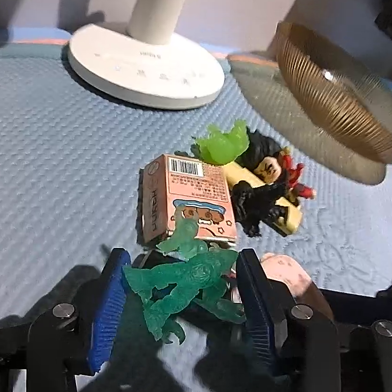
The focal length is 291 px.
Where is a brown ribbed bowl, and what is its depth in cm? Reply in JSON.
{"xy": [340, 102], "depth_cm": 24.0}
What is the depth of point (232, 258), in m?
0.118
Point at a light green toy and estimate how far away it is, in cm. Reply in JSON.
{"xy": [222, 145], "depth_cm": 17.8}
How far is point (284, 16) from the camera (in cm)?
38.1
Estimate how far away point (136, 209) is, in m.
0.165
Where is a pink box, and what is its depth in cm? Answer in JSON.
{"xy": [189, 201], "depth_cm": 15.5}
